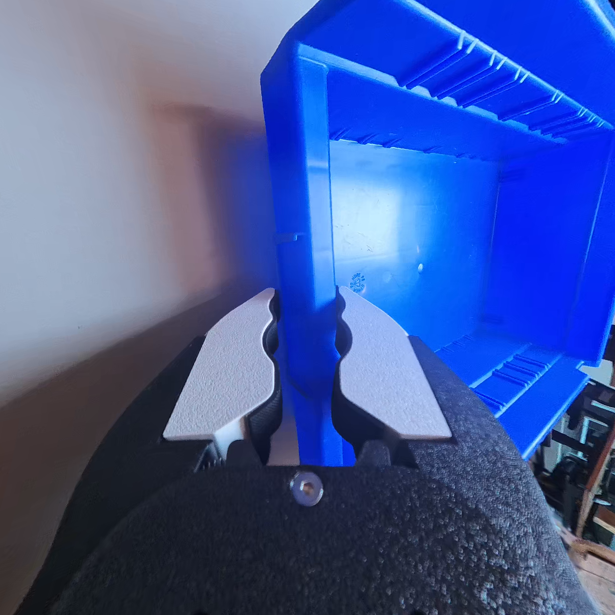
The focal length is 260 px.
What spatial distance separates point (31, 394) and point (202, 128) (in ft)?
0.45

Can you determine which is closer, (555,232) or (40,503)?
(40,503)

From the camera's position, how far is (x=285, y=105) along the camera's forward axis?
0.321ft

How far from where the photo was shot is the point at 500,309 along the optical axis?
0.30 meters

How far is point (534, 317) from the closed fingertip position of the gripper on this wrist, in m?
0.28

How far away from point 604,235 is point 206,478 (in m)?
0.34

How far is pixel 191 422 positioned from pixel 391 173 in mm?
194

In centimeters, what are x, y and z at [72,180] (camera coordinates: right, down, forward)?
(-9.1, -4.9, 10.0)

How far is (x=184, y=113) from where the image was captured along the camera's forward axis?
0.12 metres

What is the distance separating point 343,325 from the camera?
0.10 metres

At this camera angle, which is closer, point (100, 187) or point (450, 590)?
point (450, 590)

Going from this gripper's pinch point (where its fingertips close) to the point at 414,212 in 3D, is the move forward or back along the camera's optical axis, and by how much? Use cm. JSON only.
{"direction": "forward", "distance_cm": 6.3}

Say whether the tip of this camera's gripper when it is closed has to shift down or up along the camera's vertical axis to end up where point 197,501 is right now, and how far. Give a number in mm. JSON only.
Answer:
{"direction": "down", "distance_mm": 44}

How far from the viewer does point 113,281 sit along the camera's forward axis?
11.3 centimetres

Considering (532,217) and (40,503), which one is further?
(532,217)

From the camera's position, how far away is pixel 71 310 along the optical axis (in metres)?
0.11

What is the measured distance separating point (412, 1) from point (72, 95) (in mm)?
121

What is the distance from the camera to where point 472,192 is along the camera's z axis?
0.814 ft

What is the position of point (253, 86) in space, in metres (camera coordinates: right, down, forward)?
(-0.027, -0.109, 0.128)

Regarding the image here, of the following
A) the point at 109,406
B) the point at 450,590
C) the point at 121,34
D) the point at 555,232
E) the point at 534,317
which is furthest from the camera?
the point at 534,317

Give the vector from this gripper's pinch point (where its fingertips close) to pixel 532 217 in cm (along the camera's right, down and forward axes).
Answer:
(22.7, -8.3, 11.6)

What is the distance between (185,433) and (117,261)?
0.292 ft

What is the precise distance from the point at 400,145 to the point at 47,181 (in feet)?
0.63

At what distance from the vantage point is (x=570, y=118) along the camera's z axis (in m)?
0.18

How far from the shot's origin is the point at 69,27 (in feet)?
0.30

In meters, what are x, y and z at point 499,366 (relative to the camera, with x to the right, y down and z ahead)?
(0.182, 0.056, 0.245)

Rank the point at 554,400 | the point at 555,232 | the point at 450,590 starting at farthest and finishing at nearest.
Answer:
1. the point at 555,232
2. the point at 554,400
3. the point at 450,590
